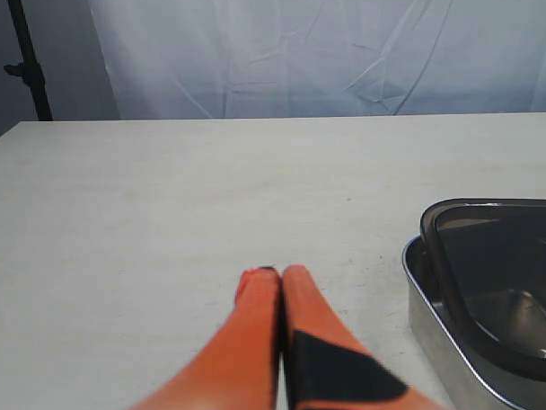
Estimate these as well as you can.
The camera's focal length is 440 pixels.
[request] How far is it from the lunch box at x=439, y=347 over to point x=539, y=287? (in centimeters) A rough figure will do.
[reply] ~12 centimetres
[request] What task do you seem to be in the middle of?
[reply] Possibly handling a metal container on a table
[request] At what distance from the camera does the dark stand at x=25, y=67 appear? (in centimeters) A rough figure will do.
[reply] ~71 centimetres
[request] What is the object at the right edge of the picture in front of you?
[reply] It is a silver metal container with a dark, glossy, black-rimmed top.
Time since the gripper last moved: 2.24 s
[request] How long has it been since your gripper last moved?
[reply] 2.24 s
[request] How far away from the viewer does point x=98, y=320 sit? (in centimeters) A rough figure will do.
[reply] ~36 centimetres
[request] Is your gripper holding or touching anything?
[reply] A small red thing shows at your fingertips, but it isn't clear whether you are gripping it.
